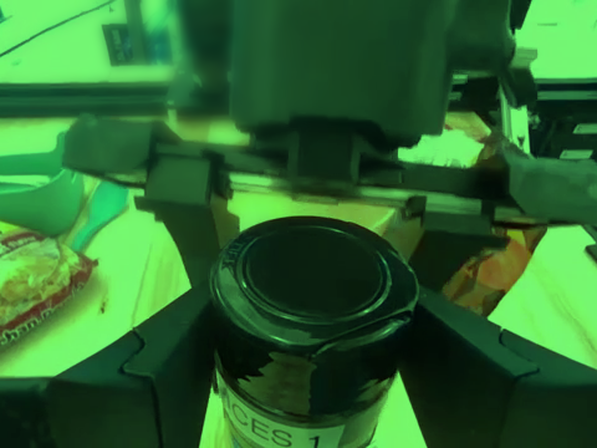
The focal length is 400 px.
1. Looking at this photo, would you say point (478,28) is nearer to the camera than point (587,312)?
Yes
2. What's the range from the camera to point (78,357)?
That's 26.1 cm.
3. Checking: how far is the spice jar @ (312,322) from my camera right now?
I'd estimate 7.6 cm.
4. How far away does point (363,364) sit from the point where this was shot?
It's roughly 7.6 cm from the lens.
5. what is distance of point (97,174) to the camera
13.9 cm or so.
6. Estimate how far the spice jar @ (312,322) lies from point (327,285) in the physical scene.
Looks like 1.1 cm.
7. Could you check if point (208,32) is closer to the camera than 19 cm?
No
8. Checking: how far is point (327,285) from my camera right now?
8.5 cm.
